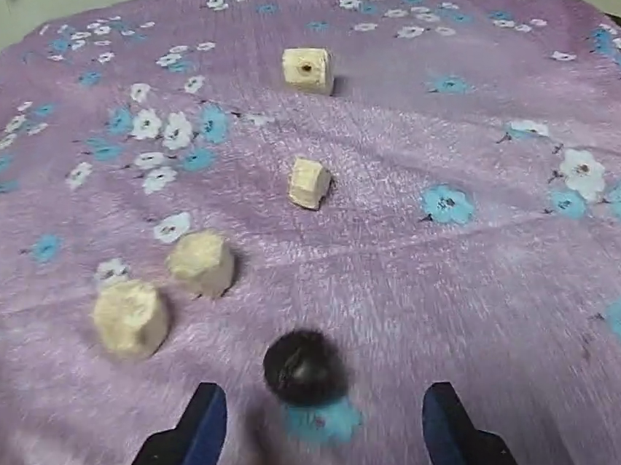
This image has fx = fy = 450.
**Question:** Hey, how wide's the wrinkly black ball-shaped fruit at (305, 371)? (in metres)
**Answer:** 0.023 metres wide.

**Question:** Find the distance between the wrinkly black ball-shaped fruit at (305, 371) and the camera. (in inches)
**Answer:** About 5.0 inches from the camera.

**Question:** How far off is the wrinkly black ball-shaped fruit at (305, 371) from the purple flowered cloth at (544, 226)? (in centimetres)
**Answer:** approx 12.4 centimetres

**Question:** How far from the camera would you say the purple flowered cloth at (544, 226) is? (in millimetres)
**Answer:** It's 178 millimetres away.

